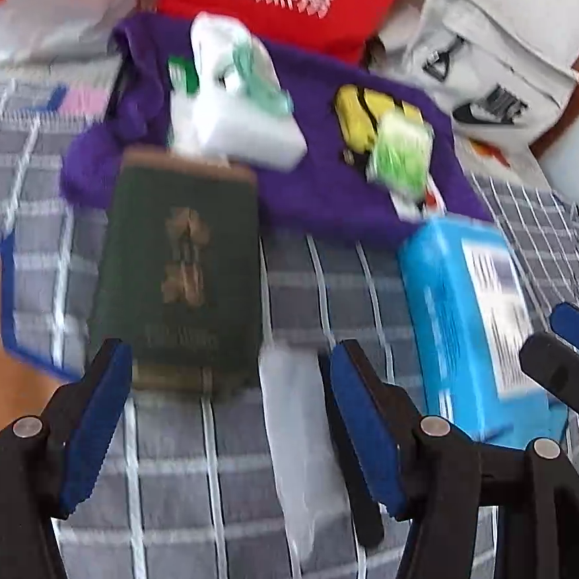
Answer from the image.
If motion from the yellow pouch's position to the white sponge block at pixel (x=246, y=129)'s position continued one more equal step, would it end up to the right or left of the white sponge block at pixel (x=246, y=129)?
Left.
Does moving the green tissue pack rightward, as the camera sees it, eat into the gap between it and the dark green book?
No.
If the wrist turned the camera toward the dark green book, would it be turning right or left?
Left.
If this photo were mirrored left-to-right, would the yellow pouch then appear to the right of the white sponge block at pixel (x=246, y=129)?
No.
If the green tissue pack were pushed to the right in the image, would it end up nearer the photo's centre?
No.
